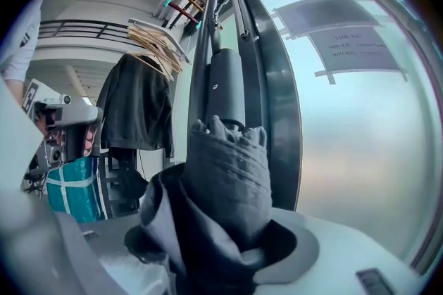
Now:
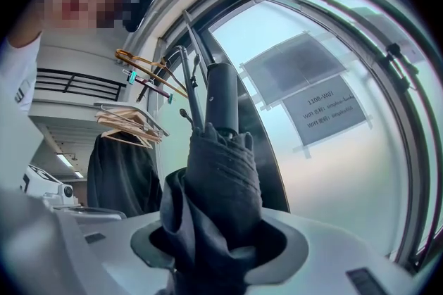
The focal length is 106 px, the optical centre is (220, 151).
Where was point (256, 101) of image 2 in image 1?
[282, 33]
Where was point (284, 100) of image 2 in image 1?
[310, 33]
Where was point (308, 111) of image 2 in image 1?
[334, 44]
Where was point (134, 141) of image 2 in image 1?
[156, 67]
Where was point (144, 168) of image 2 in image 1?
[160, 94]
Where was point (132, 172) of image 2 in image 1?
[147, 94]
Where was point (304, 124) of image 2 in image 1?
[329, 53]
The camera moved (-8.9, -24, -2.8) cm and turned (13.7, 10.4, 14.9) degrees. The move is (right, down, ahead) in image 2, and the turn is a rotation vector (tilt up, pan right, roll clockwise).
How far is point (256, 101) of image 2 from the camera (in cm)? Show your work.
Match in image 1: (282, 33)
Lens distortion: too large to triangulate
Depth: about 44.8 cm
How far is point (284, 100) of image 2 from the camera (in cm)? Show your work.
Match in image 1: (310, 33)
Lens distortion: too large to triangulate
Depth: about 37.6 cm
